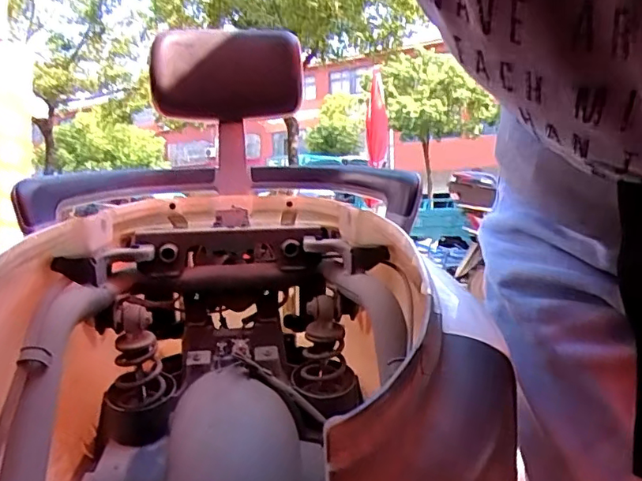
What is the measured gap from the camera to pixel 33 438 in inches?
17.19

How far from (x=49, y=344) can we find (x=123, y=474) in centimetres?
20.8

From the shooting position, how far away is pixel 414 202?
61.1 cm

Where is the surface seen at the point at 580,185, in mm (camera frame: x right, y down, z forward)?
(173, -37, 363)

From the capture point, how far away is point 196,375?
2.149ft

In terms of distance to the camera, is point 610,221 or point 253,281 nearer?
point 610,221

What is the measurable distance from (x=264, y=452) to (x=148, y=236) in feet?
0.93

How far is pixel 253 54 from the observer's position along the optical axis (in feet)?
2.57

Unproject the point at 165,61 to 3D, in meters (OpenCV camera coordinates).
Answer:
(-0.215, -0.249, 0.752)

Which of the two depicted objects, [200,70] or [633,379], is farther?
[200,70]

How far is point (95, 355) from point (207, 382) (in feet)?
0.54

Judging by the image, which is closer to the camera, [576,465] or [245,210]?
[576,465]

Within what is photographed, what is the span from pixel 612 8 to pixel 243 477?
544 mm

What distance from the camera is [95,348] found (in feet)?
2.28

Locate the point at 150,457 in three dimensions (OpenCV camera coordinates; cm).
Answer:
(-19.4, 24.7, 61.7)

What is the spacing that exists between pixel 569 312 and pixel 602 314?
0.02 metres

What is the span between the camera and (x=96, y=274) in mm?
570

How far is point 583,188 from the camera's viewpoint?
36.2cm

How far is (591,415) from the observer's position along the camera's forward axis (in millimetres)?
369

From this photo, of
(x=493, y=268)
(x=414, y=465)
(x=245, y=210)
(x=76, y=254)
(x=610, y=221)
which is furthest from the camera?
(x=245, y=210)

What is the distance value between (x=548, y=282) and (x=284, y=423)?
359 millimetres

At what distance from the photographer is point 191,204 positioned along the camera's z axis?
0.76 meters

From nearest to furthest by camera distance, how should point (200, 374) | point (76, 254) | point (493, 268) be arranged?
point (493, 268) → point (76, 254) → point (200, 374)
